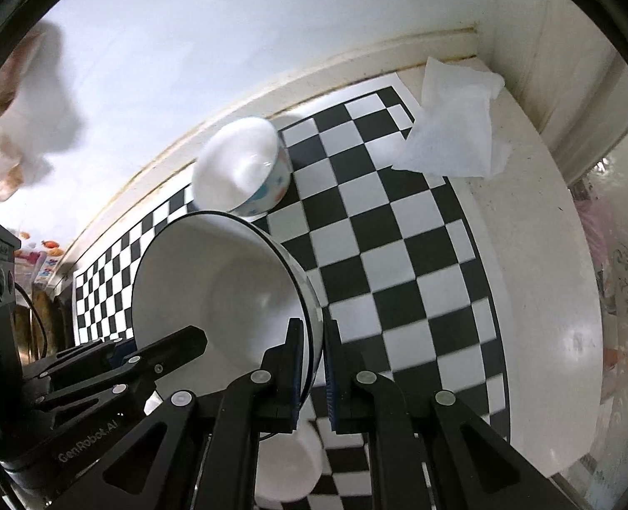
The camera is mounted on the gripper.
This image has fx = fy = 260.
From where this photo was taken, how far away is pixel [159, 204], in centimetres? 37.3
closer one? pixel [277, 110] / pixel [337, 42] pixel [337, 42]
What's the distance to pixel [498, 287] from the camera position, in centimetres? 19.0
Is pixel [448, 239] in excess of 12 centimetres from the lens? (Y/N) Y
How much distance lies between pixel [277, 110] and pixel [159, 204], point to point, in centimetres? 24.9
